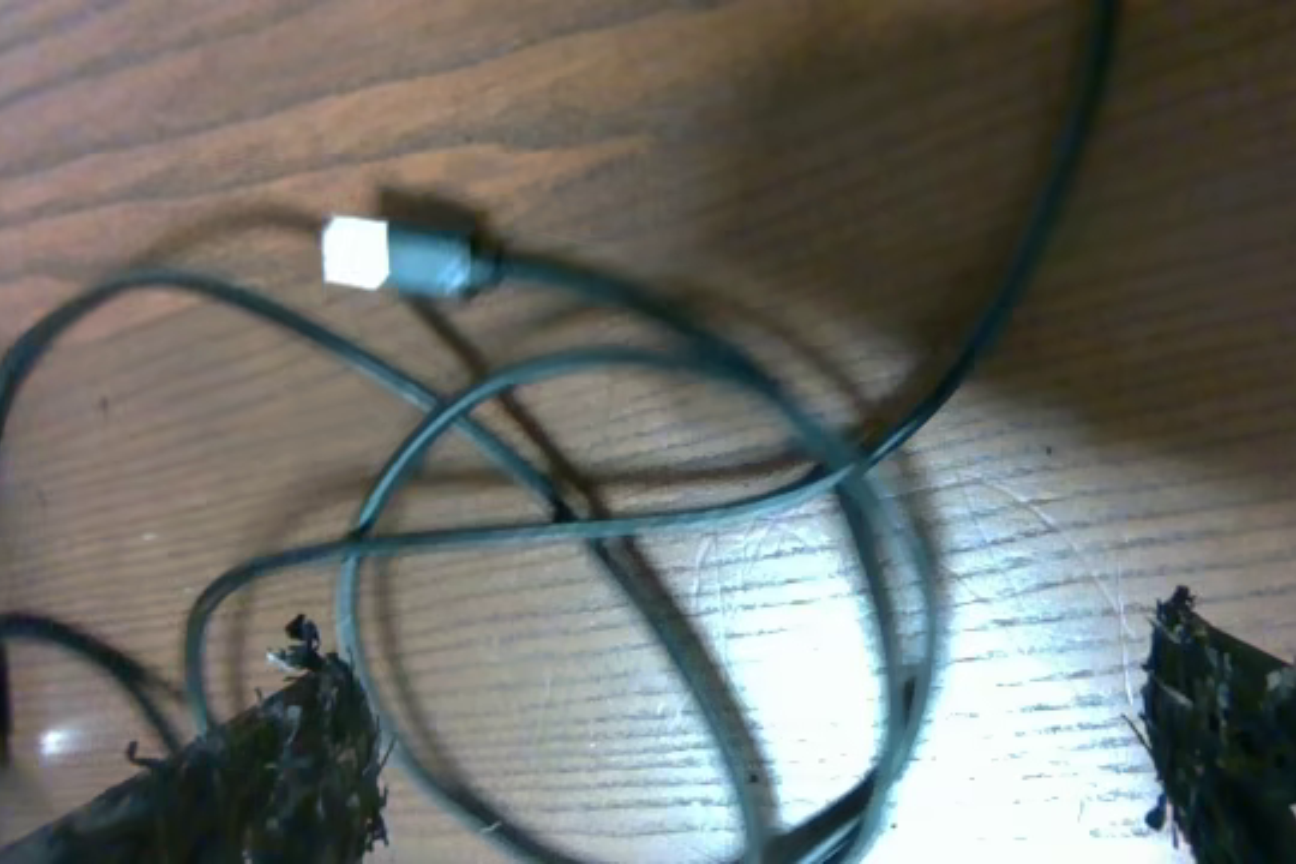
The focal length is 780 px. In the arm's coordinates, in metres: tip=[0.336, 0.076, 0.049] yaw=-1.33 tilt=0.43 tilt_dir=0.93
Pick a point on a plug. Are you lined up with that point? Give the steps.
Plug: pixel (399, 253)
Spot straight below the gripper: (824, 577)
Offset right in the picture ≈ -0.086 m
Offset up in the picture ≈ 0.063 m
Picture right, in the arm's axes = (cos(yaw), sin(yaw)) = (cos(-1.33), sin(-1.33)) = (0.238, -0.971)
Picture up, in the arm's axes = (-sin(yaw), cos(yaw)) = (0.971, 0.238)
Move = offset right × picture right + offset up × picture up = -0.086 × (0.238, -0.971) + 0.063 × (0.971, 0.238) = (0.041, 0.098) m
Goal = tip + move = (0.336, 0.076) + (0.041, 0.098) = (0.377, 0.174) m
Distance to move = √(0.041² + 0.098²) = 0.106 m
Lined up (within 0.02 m)? 0.106 ≥ 0.02, so no
